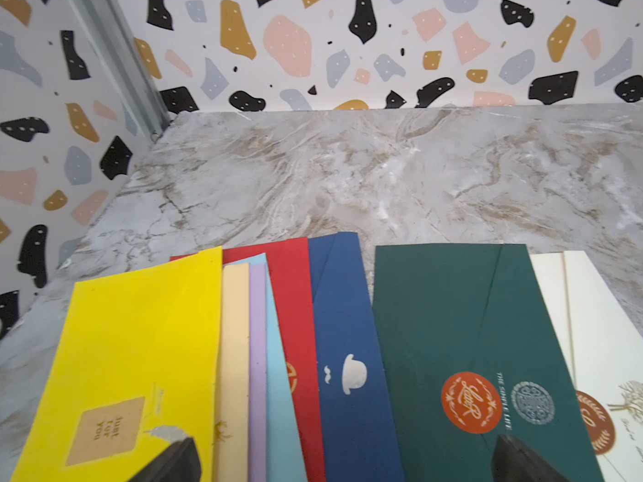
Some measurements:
In standard image pixel coordinates, would the check x(the red paper envelope @ (288, 252)) > x(the orange round seal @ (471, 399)) pass?
=> No
Where should a text box go to avoid covering the orange round seal, left or right?
=> Left
Scanning this photo from top to bottom, which do you reach first, the orange round seal or the dark green envelope @ (459, 308)?
=> The dark green envelope
Suppose a coordinate system puts the red paper envelope @ (288, 252) at a lower x than the dark green envelope @ (459, 308). Toward which image side, left or right, does x increase?
=> Right
Starting from the middle of the photo, should the arm slide left or right to avoid the dark green envelope @ (459, 308)?
=> Left
